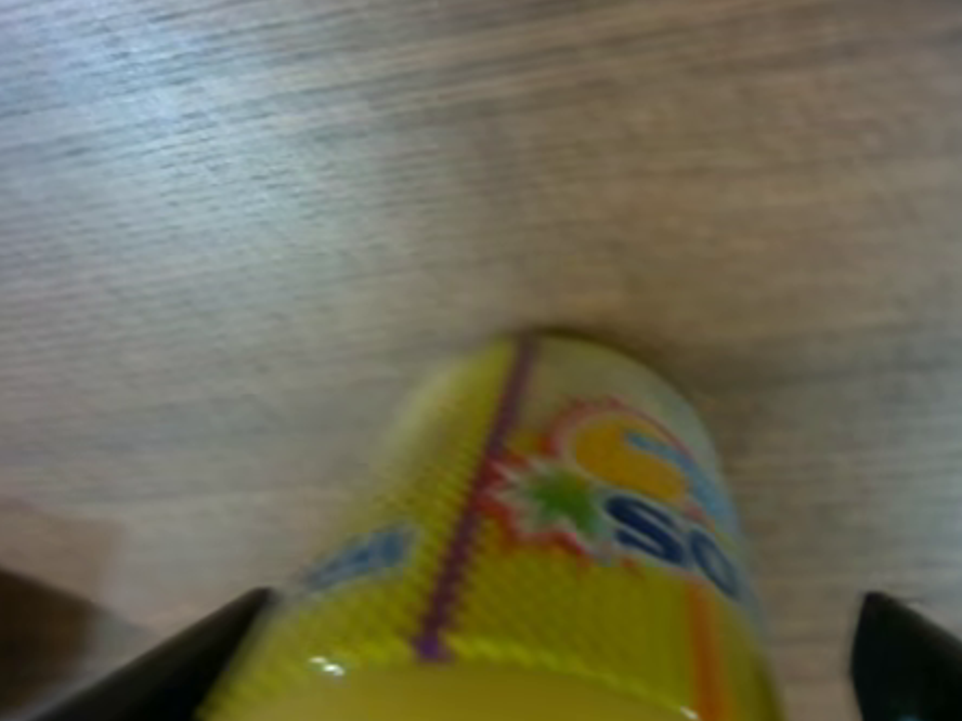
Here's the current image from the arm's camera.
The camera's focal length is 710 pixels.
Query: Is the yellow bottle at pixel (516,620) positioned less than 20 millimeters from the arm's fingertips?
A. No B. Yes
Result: A.
